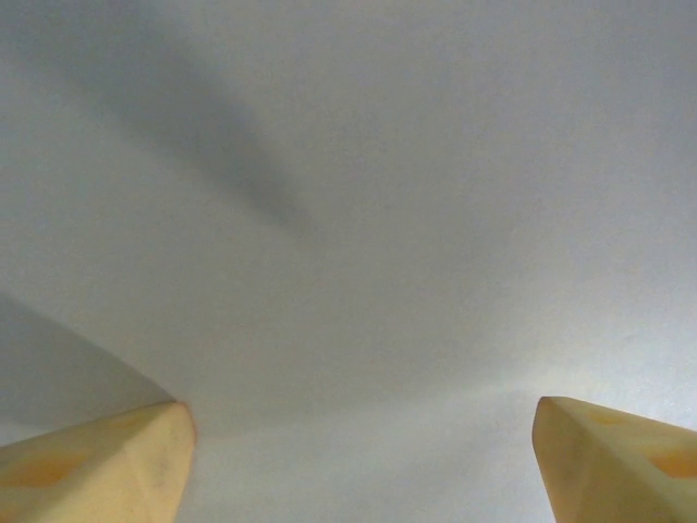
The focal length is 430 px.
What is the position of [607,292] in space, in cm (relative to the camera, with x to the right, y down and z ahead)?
(6.3, 0.8, 10.5)

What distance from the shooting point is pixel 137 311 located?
0.084 metres

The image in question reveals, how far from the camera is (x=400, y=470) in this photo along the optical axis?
10.9cm

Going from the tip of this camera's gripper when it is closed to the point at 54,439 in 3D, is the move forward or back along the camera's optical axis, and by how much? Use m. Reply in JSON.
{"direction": "back", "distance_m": 0.020}

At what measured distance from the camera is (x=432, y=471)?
111 mm

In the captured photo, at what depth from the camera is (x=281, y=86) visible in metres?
0.077

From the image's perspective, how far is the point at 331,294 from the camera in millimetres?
91

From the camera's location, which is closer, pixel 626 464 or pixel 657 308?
pixel 626 464

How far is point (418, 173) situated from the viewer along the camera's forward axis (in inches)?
3.43

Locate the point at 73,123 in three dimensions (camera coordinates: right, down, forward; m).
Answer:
(-0.048, -0.024, 0.073)

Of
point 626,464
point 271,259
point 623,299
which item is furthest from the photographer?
point 623,299

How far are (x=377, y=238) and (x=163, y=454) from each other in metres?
0.060

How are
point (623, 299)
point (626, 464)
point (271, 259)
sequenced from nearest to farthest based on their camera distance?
point (626, 464) → point (271, 259) → point (623, 299)

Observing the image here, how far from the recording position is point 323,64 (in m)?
0.078

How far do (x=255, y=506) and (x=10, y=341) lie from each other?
0.212 ft

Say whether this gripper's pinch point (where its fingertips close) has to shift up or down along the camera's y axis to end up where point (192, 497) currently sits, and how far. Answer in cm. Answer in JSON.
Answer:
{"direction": "down", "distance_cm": 2.0}

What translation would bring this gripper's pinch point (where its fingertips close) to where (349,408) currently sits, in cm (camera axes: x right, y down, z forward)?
(-0.2, -0.1, 0.7)

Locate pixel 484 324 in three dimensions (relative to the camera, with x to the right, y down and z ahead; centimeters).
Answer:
(3.1, 1.5, 10.1)

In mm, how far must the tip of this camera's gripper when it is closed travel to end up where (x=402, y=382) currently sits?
14

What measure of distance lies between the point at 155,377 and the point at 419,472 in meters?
0.069

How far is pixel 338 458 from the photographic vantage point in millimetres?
104

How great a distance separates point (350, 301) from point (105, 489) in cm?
5.3

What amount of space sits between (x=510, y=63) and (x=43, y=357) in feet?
0.358

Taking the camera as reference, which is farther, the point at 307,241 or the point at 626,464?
the point at 307,241

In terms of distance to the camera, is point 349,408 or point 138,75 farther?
point 349,408

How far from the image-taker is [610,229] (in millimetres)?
100

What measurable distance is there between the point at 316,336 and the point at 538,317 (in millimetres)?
54
